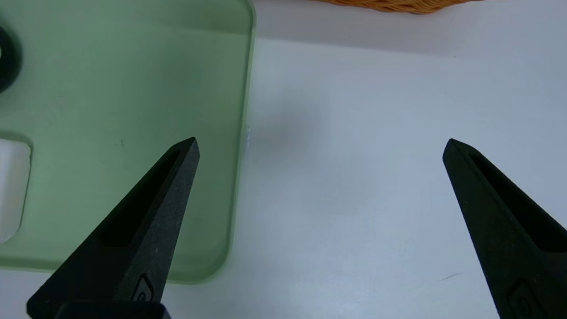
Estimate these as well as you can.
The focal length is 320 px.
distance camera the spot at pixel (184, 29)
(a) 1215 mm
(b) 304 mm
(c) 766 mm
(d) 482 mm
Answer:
b
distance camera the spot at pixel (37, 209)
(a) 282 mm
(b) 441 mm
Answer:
a
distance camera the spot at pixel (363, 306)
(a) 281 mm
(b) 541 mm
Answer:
a
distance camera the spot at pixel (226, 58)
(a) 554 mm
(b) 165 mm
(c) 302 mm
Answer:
c
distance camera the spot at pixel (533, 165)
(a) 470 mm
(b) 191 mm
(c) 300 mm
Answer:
c
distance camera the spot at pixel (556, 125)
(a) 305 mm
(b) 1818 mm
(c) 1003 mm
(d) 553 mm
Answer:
a
